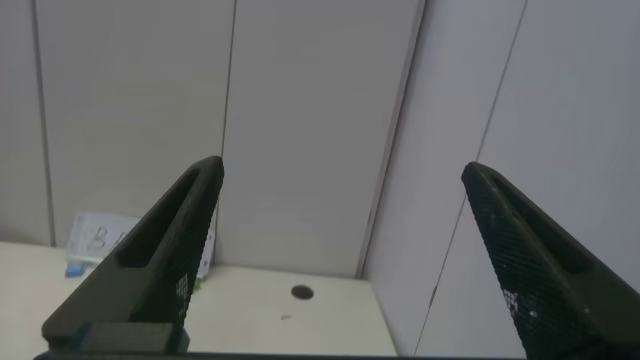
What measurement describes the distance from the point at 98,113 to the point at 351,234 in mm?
690

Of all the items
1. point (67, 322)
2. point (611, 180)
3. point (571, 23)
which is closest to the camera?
point (67, 322)

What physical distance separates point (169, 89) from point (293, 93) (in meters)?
0.28

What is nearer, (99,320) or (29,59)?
(99,320)

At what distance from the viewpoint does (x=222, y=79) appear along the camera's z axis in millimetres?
739

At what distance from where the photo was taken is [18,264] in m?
0.75

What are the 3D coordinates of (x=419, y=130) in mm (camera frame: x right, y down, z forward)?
(229, -120, 730)

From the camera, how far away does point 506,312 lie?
44.4cm

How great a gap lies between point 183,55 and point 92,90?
8.80 inches

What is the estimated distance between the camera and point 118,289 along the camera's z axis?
70 mm

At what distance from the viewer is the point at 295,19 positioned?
28.06 inches

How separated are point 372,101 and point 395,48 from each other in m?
0.13

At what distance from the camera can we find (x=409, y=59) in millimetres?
771

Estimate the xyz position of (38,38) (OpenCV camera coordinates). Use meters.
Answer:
(-0.595, -0.309, 0.685)

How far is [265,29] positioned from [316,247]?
56.1 centimetres

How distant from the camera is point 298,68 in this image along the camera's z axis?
74.7 centimetres

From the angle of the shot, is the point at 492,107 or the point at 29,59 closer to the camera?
the point at 492,107

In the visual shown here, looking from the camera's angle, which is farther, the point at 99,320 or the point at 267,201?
the point at 267,201

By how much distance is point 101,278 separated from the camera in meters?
0.07

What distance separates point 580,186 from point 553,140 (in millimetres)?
68

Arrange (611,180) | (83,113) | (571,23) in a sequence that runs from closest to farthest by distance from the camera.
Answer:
1. (611,180)
2. (571,23)
3. (83,113)

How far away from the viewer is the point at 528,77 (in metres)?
0.45

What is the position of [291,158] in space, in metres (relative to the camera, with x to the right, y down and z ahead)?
(-0.065, -0.063, 0.815)
